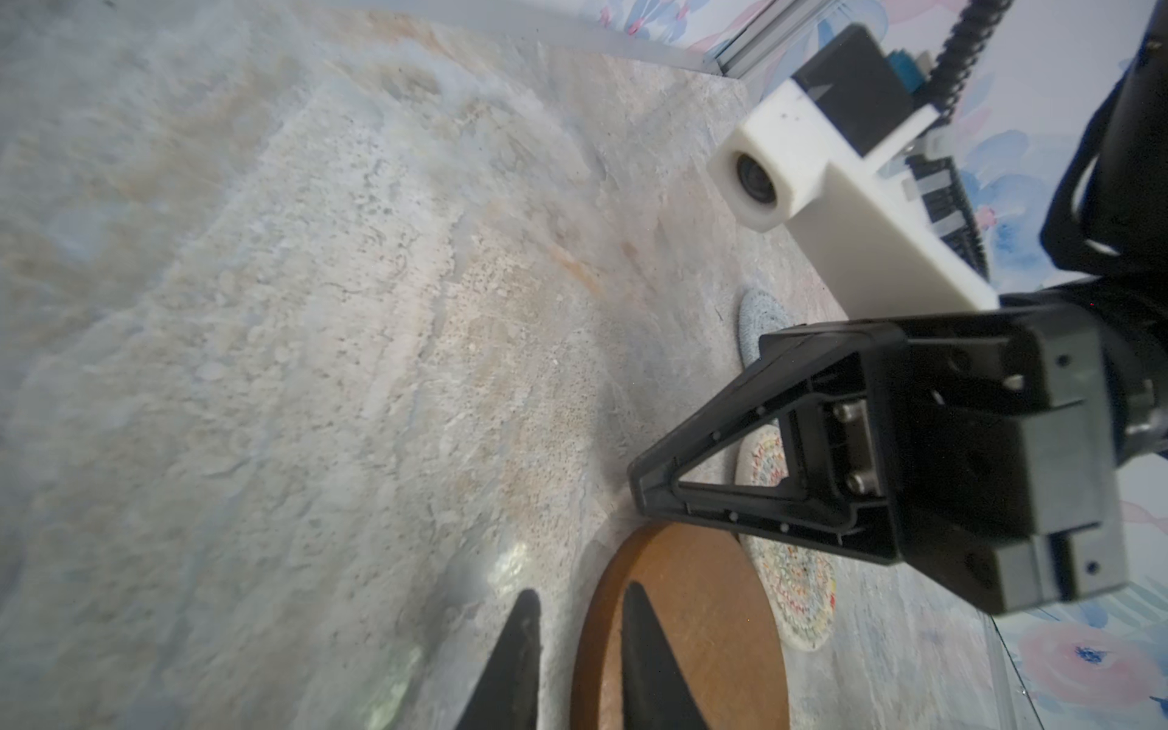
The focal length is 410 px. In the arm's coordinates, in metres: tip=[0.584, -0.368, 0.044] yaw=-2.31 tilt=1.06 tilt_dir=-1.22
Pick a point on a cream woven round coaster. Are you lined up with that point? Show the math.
Cream woven round coaster: at (797, 571)
Going straight down, the gripper lands at: (513, 605)
Gap right in the image ≈ 0.170 m
Gap up in the image ≈ 0.006 m
Image right, in the arm's axes = (cos(yaw), sin(yaw)) = (cos(-2.31), sin(-2.31)) = (-0.674, -0.739)
Image up, in the arm's axes = (-sin(yaw), cos(yaw)) = (0.739, -0.674)
Move = gap right × image right + gap up × image up = 0.170 × (-0.674, -0.739) + 0.006 × (0.739, -0.674) = (-0.110, -0.130) m
Goal = tip + move = (0.584, -0.368) + (-0.110, -0.130) = (0.474, -0.498) m
Distance to move = √((-0.110)² + (-0.130)²) = 0.170 m
Lined up (within 0.02 m)? 0.170 ≥ 0.02, so no
